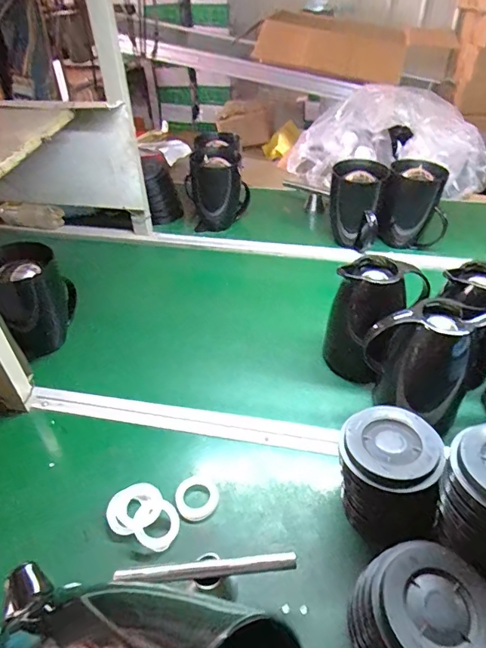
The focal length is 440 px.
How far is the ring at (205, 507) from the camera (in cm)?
60.6
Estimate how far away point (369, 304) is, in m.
0.673
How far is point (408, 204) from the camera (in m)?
0.988
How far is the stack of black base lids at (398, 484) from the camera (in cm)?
56.4
